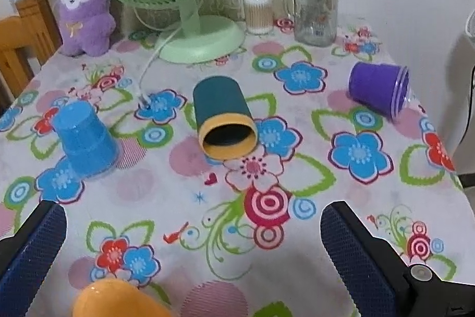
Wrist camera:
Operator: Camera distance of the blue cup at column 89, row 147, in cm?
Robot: The camera is 36.0 cm from the blue cup at column 89, row 147.
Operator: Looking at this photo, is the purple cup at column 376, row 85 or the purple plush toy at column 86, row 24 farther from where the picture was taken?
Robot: The farther one is the purple plush toy.
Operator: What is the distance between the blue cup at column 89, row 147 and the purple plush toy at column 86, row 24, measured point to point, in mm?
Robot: About 357 mm, straight-line.
